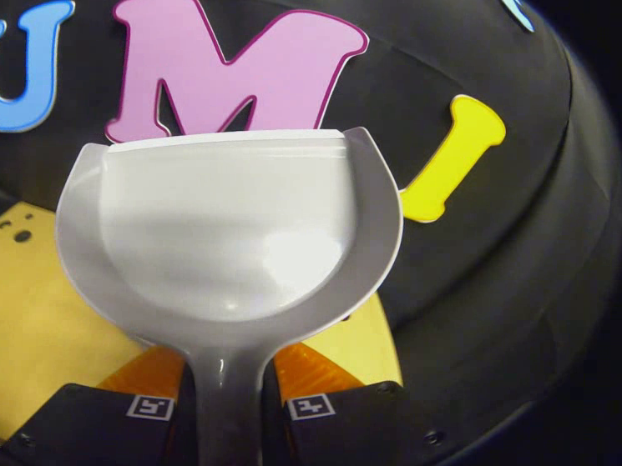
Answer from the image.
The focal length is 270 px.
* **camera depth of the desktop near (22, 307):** 23.0 centimetres
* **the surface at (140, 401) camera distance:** 5.7 centimetres
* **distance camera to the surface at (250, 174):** 17.1 centimetres
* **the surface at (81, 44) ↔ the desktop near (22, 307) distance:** 50.8 centimetres
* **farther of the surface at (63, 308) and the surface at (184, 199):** the surface at (63, 308)
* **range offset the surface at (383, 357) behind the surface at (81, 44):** 28.3 centimetres
